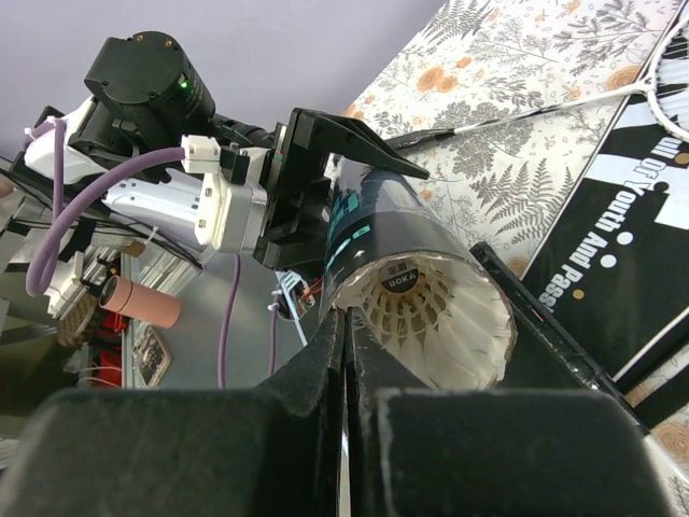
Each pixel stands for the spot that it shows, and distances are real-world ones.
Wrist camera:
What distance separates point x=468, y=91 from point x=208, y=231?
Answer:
0.469 m.
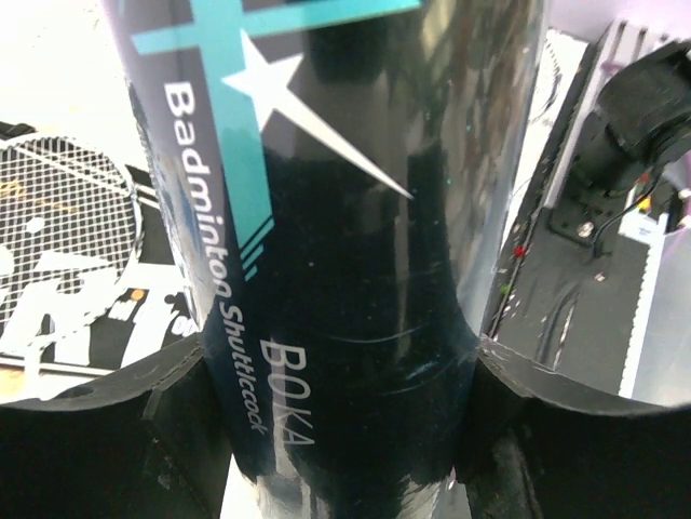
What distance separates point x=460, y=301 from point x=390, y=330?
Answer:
0.014 m.
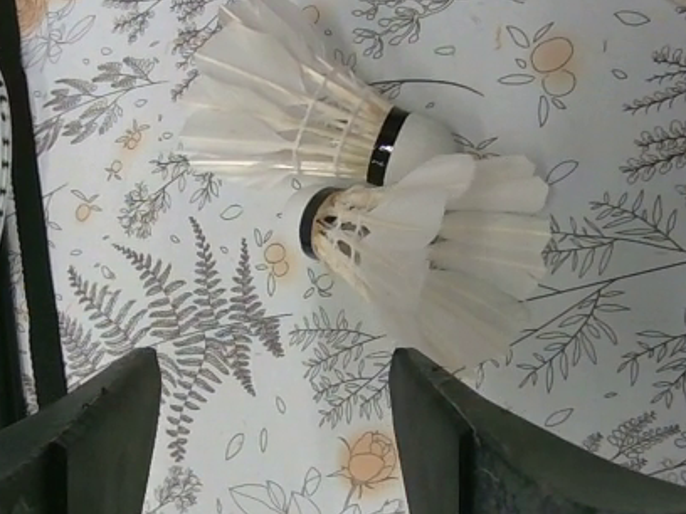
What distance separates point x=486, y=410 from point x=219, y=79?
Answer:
0.136 m.
